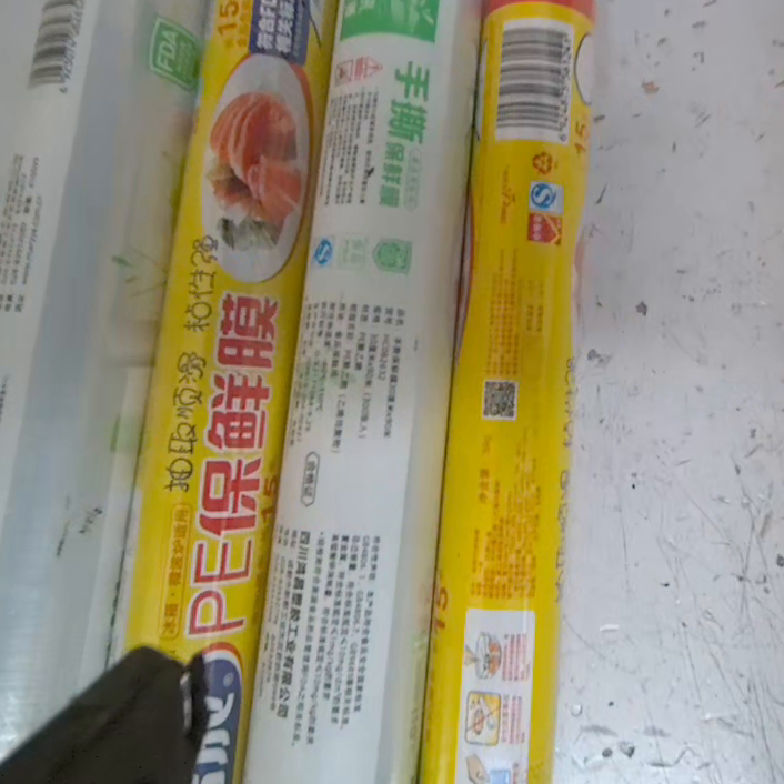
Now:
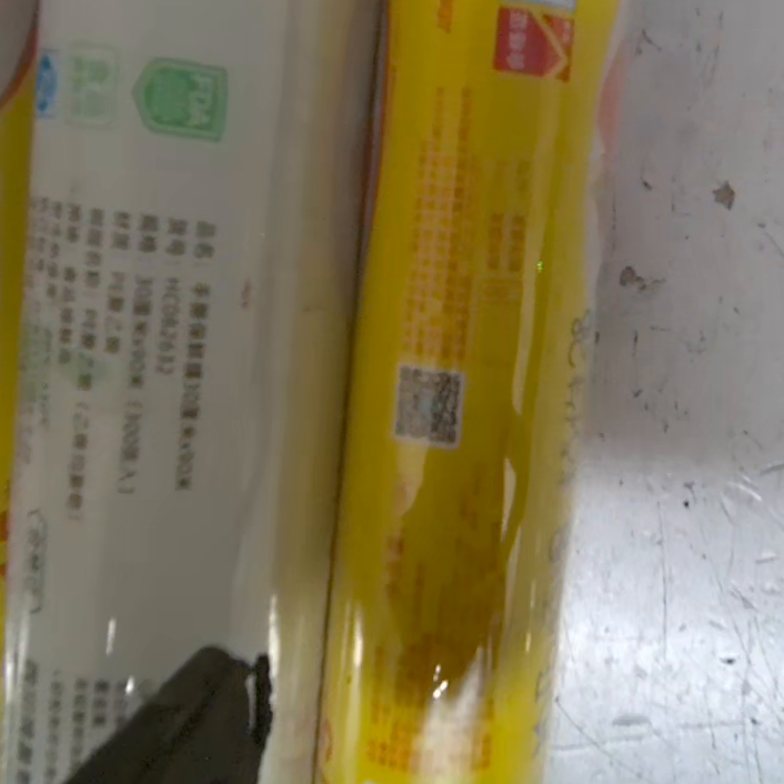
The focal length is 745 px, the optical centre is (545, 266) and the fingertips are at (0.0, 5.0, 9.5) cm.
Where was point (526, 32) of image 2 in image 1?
[541, 224]
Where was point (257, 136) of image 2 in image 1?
[423, 271]
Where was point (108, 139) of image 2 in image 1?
[359, 273]
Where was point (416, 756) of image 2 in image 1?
[497, 588]
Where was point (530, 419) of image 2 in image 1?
[549, 408]
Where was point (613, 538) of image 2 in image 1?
[592, 508]
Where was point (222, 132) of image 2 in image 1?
[409, 269]
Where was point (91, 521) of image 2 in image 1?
[344, 453]
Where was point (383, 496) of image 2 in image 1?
[475, 448]
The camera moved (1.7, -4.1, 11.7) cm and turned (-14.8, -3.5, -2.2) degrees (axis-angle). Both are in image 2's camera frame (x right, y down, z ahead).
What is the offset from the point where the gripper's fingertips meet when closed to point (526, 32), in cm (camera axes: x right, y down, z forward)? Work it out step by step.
Match in image 1: (541, 224)
Lens distortion: small
With the camera's turn undone = (541, 224) rotated by (14.8, 3.5, 2.2) degrees = (593, 24)
Disparity in x = 593 - 526 = 67 px
Pixels from centre = 593 - 545 = 48 px
Depth = (focal length * move right - pixels from centre * move ahead) / disparity = (745 * 1.7 - 48 * 11.7) / 67 = (1266.5 - 561.6) / 67 = 704.9 / 67 = 10.5 cm
Right of the camera ≈ -0.3 cm
Down from the camera ≈ -3.1 cm
Offset = (right, down, depth) - fingertips = (-0.3, -3.1, 10.5) - (0.0, 5.0, 9.5) = (-0.3, -8.1, 1.0) cm
Is that point where the fingertips would close? no
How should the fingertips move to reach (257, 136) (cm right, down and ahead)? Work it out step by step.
Match in image 1: (423, 271)
Lens distortion: small
With the camera's turn undone = (423, 271) rotated by (14.8, 3.5, 2.2) degrees = (470, 71)
Disparity in x = 470 - 257 = 213 px
Pixels from centre = 470 - 545 = -75 px
Depth = (focal length * move right - pixels from centre * move ahead) / disparity = (745 * 1.7 - (-75) * 11.7) / 213 = (1266.5 - (-877.5)) / 213 = 2144 / 213 = 10.1 cm
Right of the camera = (x - centre x) * depth / focal length = (257 - 545) * 10.1 / 745 = -3.9 cm
Down from the camera = (y - centre y) * depth / focal length = (136 - 266) * 10.1 / 745 = -1.8 cm
Offset = (right, down, depth) - fingertips = (-3.9, -1.8, 10.1) - (0.0, 5.0, 9.5) = (-3.9, -6.8, 0.6) cm
Is that point where the fingertips would close? no
